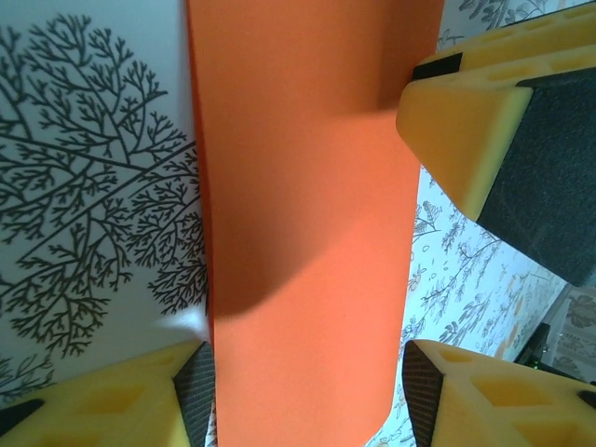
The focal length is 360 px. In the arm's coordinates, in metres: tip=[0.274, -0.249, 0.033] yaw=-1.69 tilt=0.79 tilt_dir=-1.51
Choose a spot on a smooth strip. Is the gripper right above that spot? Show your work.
Smooth strip: pixel (307, 233)
Going straight down, the gripper lands at: (262, 327)
Gap right in the picture ≈ 0.018 m
Gap up in the picture ≈ 0.024 m
Picture right, in the arm's axes = (cos(yaw), sin(yaw)) = (cos(-1.69), sin(-1.69)) = (-0.119, -0.993)
Picture up, in the arm's axes = (-sin(yaw), cos(yaw)) = (0.993, -0.119)
Move = gap right × picture right + gap up × picture up = 0.018 × (-0.119, -0.993) + 0.024 × (0.993, -0.119) = (0.022, -0.021) m
Target = tip + move = (0.274, -0.249) + (0.022, -0.021) = (0.296, -0.270) m
Distance to move = √(0.022² + (-0.021)²) = 0.030 m
Lined up (within 0.02 m)? 0.030 ≥ 0.02, so no
